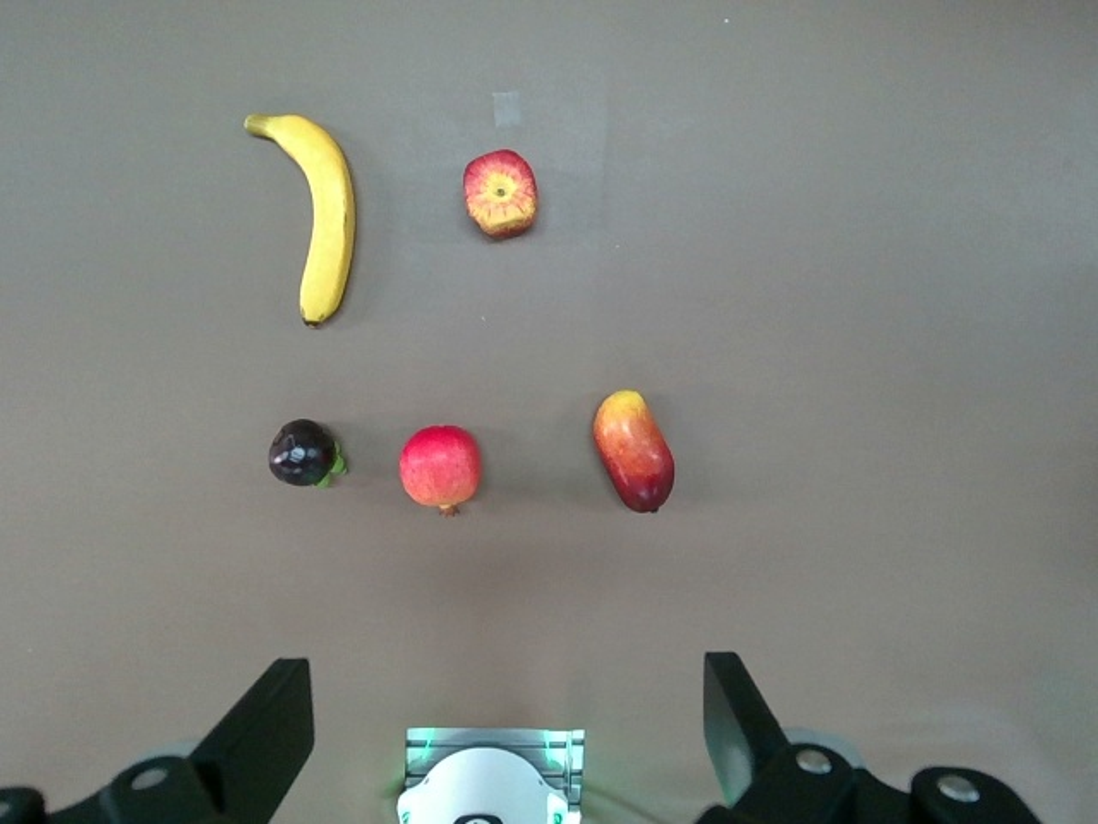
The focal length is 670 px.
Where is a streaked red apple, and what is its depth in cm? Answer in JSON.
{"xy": [501, 187], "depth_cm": 56.8}
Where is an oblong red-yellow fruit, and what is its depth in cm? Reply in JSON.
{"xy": [630, 445], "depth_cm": 61.8}
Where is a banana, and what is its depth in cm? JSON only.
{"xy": [295, 133], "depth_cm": 58.4}
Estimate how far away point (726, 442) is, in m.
0.68
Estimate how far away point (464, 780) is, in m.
0.70
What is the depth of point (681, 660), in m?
0.73
